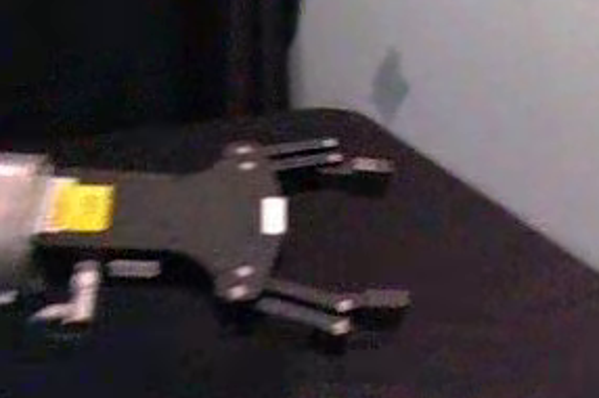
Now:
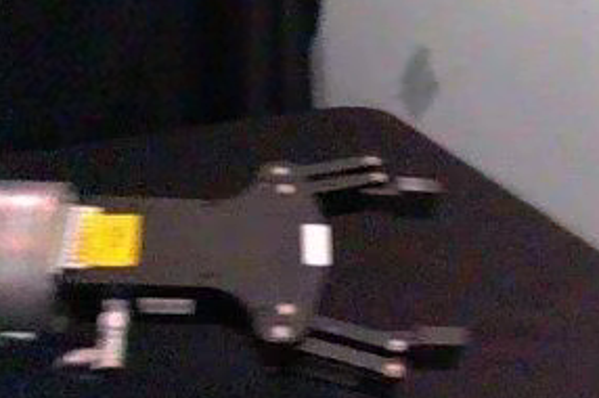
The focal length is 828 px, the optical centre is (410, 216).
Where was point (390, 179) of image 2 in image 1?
[345, 159]
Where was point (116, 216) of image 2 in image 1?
[90, 187]
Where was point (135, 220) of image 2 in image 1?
[107, 191]
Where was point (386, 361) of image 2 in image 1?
[334, 320]
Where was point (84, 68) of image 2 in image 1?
[67, 63]
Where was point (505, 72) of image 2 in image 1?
[470, 71]
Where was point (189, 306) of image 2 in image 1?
[155, 269]
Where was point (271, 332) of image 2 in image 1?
[229, 292]
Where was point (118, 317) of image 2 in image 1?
[89, 276]
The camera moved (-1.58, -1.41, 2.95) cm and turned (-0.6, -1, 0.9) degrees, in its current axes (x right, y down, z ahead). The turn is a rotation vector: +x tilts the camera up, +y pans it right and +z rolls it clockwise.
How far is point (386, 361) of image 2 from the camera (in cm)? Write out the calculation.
Match in image 1: (334, 320)
Lens distortion: small
Corrected for the turn = (334, 320) rotated by (0.6, 1, -0.9) degrees = (350, 312)
Shift in y = 312 − 361 = -49 px
Pixels from centre = 312 − 216 = 96 px
Depth = (focal length × move down − pixels from centre × move ahead) ÷ shift = (828 × (-1.41) − 96 × 2.95) ÷ (-49) = (-1167.48 − 283.2) ÷ (-49) = -1450.68 ÷ (-49) = 29.6 cm
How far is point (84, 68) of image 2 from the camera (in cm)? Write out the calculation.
Match in image 1: (67, 63)
Lens distortion: small
Corrected for the turn = (67, 63) rotated by (0.6, 1, -0.9) degrees = (81, 60)
Shift in y = 60 − 68 = -8 px, too small to triangulate
Depth by eye ≈ 86.6 cm
